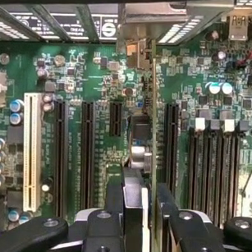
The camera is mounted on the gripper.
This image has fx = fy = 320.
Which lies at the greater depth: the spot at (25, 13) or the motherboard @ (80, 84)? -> the motherboard @ (80, 84)
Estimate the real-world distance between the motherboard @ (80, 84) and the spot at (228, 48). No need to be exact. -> 11 cm
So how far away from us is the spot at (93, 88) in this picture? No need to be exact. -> 24 cm
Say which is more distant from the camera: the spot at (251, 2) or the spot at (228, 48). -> the spot at (228, 48)
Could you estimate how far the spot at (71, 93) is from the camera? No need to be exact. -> 24 cm
